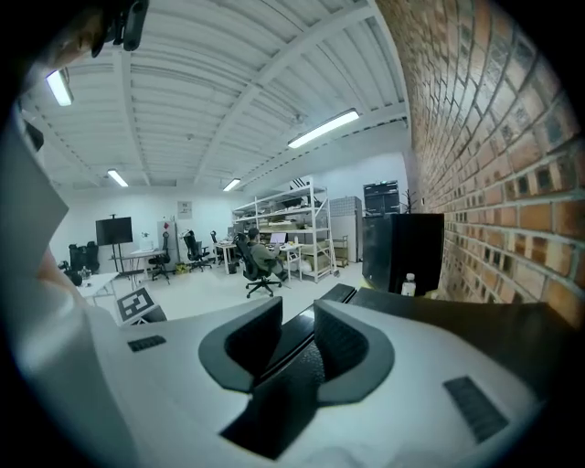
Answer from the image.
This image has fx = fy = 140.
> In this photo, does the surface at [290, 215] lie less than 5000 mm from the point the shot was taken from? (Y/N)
Y
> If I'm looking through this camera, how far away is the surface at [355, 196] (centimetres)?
377.0
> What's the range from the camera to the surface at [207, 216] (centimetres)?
414.0
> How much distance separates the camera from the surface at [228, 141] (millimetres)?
2387
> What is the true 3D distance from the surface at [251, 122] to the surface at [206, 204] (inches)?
127.7
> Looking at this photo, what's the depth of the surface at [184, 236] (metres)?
3.213
